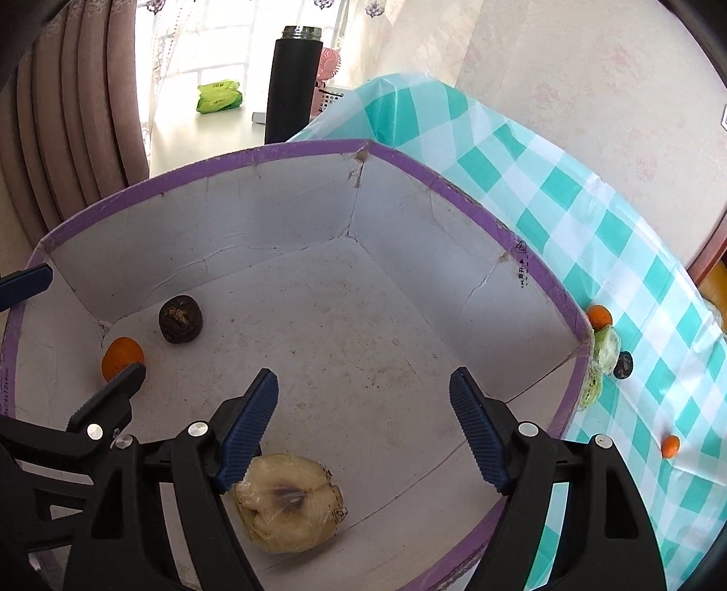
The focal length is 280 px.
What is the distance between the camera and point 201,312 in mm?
219

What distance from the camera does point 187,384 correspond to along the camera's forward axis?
0.583 ft

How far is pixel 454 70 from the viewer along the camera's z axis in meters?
0.53

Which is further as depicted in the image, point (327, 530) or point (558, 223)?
point (558, 223)

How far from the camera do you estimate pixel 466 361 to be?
0.758 feet

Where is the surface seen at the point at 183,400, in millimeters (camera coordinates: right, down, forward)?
(-136, 78, 169)

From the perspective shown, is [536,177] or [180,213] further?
[536,177]

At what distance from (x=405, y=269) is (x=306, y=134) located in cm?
15.7

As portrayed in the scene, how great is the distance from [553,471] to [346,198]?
0.27m

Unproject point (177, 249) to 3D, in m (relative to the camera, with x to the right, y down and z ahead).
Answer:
(-0.158, -0.040, 0.199)

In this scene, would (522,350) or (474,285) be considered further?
(474,285)

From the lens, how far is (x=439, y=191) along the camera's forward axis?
0.679 feet

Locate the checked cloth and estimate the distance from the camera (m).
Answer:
(546, 195), 0.349 m

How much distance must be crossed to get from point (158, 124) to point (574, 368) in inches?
34.85

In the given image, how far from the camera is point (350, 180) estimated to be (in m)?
0.25

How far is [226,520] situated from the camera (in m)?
0.04

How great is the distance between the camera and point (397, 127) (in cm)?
24.7

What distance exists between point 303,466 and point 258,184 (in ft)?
0.69
